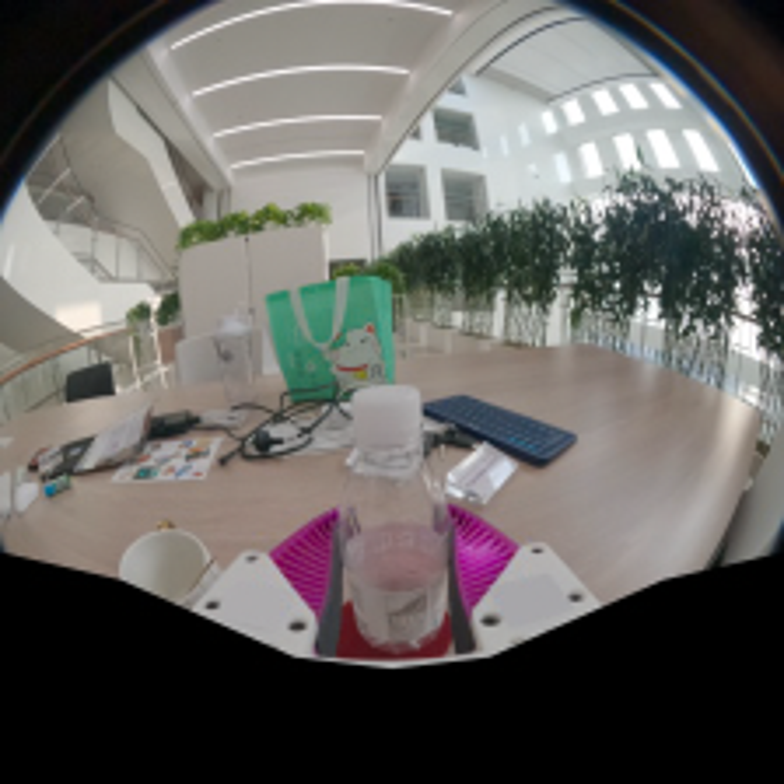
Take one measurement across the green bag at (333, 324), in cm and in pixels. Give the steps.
Real size ≈ 21.7 cm
Edges: (325, 285), (348, 387)
Size in the image = sqrt((348 - 325)^2 + (387 - 285)^2) = 105 px
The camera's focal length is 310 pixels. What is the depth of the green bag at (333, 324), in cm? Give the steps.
Distance from the camera = focal length * real size / size in the image = 310 * 21.7 / 105 = 64.1 cm
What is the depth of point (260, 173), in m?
5.845
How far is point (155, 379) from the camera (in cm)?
259.2
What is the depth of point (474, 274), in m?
3.337
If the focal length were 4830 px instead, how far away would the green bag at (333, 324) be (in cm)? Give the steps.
Distance from the camera = focal length * real size / size in the image = 4830 * 21.7 / 105 = 998.2 cm
